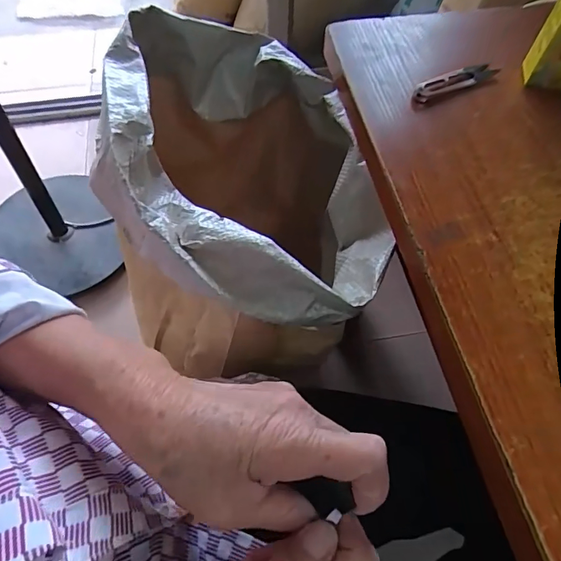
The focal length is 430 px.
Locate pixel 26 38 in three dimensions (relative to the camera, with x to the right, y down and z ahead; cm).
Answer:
(-83.0, -79.2, 140.6)

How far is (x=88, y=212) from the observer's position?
3.313 ft

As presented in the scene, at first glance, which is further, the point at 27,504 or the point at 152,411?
the point at 152,411

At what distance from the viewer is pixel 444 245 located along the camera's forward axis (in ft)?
1.115

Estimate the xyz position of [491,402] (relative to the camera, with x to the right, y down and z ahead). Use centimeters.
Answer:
(13.9, 8.1, 28.3)

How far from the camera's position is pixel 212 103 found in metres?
0.554

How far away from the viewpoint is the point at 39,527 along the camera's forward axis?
0.530ft

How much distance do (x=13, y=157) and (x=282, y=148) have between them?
558 millimetres

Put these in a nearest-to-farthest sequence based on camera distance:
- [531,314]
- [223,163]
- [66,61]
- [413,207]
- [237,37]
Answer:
[531,314] → [413,207] → [237,37] → [223,163] → [66,61]

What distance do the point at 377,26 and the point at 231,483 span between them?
48.6 centimetres

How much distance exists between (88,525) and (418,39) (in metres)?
0.529

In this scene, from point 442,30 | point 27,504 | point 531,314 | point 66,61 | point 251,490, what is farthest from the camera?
point 66,61

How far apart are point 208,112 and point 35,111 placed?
3.100 feet

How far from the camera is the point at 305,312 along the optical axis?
0.375 m

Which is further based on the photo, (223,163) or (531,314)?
(223,163)

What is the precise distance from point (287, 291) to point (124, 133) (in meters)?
0.213

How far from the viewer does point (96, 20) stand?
1.462 m

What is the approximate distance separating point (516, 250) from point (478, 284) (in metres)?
0.048

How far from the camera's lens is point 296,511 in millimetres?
215

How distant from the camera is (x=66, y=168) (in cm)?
128.0

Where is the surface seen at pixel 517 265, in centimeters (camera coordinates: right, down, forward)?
(18.4, -1.2, 33.3)

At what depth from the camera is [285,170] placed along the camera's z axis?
2.242 ft

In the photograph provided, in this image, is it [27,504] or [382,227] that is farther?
[382,227]
